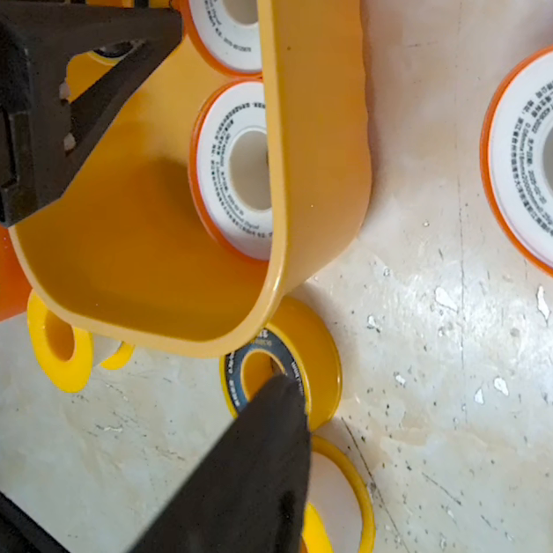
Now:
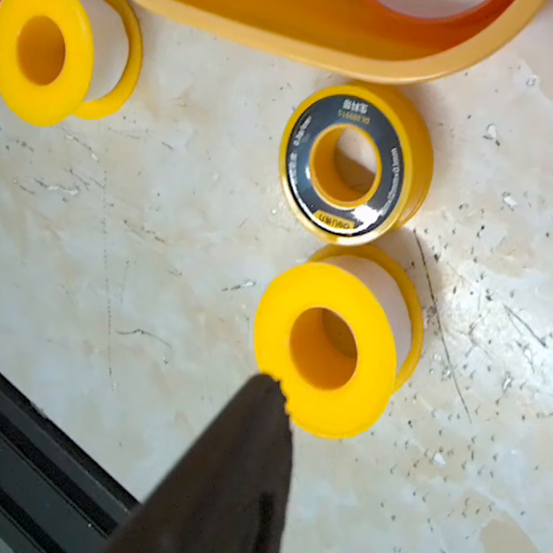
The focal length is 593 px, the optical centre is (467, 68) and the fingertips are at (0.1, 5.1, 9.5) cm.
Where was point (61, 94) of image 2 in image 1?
[78, 365]
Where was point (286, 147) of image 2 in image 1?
[226, 375]
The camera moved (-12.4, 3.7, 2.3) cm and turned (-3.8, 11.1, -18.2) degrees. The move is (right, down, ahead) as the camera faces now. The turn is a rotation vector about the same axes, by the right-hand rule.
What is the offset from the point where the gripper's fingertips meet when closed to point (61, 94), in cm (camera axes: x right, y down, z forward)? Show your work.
Same point in image 1: (78, 365)
Lens distortion: small
With the camera's turn undone = (78, 365) rotated by (3.8, -11.1, 18.2) degrees = (-183, 192)
Shift in x = -183 − 61 = -244 px
Pixels from centre = -183 − 467 = -650 px
Depth = (focal length × move right − pixels from centre × move ahead) / shift = (593 × (-12.4) − (-650) × 2.3) / (-244) = (-7353.2 − (-1495)) / (-244) = -5858.2 / (-244) = 24.0 cm
Right of the camera = (x − centre x) × depth / focal length = (61 − 467) × 24.0 / 593 = -16.4 cm
Down from the camera = (y − centre y) × depth / focal length = (94 − 68) × 24.0 / 593 = 1.1 cm
From the fingertips = (right, down, depth) − fingertips = (-16.4, 1.1, 24.0) − (0.1, 5.1, 9.5) = (-16.5, -4.0, 14.5) cm
Would the fingertips close on that exact spot? no
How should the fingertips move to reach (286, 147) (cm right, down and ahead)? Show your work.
Same point in image 1: (226, 375)
Lens distortion: small
With the camera's turn undone = (226, 375) rotated by (3.8, -11.1, 18.2) degrees = (0, 244)
Shift in x = 0 − 286 = -286 px
Pixels from centre = 0 − 467 = -467 px
Depth = (focal length × move right − pixels from centre × move ahead) / shift = (593 × (-12.4) − (-467) × 2.3) / (-286) = (-7353.2 − (-1074.1)) / (-286) = -6279.1 / (-286) = 22.0 cm
Right of the camera ≈ -6.7 cm
Down from the camera ≈ 2.7 cm
From the fingertips = (right, down, depth) − fingertips = (-6.7, 2.7, 22.0) − (0.1, 5.1, 9.5) = (-6.8, -2.4, 12.5) cm
Would the fingertips close on that exact spot? no
